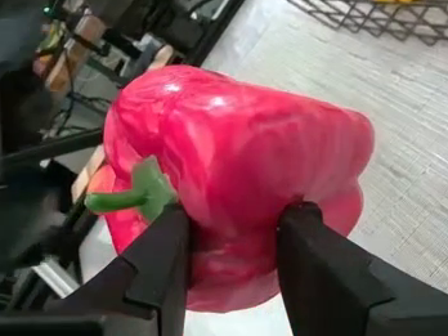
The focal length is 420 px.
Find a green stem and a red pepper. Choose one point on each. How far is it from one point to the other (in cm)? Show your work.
Green stem: at (103, 202), depth ~ 11.1 cm
Red pepper: at (258, 147), depth ~ 9.4 cm
Offset in the image plane ~ 4.1 cm
Depth offset = 11.1 - 9.4 = 1.7 cm
Straight-line distance = sqrt(offset in the image plane**2 + depth offset**2) = sqrt(4.1**2 + 1.7**2) = 4.4 cm
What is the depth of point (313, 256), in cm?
7.7
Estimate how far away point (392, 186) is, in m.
0.272
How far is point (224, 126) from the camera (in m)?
0.095
